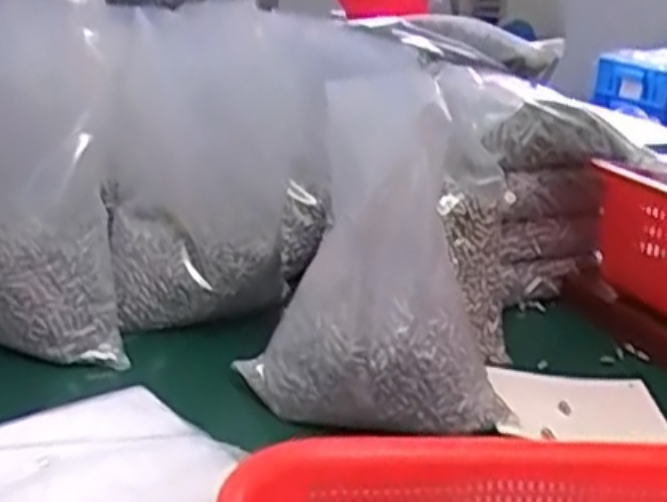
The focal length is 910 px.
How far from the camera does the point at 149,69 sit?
24.40 inches

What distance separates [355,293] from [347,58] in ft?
1.043

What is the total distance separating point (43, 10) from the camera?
0.661 metres

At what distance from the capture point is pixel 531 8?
1127 millimetres

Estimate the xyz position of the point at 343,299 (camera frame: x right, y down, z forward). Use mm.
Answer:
(5, 27, 509)

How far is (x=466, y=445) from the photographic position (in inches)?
16.15

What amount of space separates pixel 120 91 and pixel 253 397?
219 millimetres

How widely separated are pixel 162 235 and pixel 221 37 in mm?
171

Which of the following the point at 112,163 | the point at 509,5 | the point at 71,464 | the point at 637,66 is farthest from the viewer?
the point at 637,66

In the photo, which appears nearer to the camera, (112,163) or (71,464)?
(71,464)

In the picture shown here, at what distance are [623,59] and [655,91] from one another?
0.130 meters

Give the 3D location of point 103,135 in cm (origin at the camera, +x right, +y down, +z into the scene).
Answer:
(-14.7, -7.4, 58.0)

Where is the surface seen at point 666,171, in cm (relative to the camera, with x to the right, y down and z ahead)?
(26.2, -6.2, 72.6)

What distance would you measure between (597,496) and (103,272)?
0.356 metres

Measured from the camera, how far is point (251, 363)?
57.2 centimetres

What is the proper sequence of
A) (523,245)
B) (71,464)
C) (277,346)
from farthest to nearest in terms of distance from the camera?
(523,245) → (277,346) → (71,464)

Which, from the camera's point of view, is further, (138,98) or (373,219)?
(138,98)

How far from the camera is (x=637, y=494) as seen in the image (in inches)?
16.25

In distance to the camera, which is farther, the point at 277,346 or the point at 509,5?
the point at 509,5

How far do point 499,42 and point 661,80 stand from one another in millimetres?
1748

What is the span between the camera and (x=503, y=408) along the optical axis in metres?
0.568

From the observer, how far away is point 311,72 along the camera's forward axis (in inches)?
29.00

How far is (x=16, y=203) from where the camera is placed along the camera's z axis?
575 mm
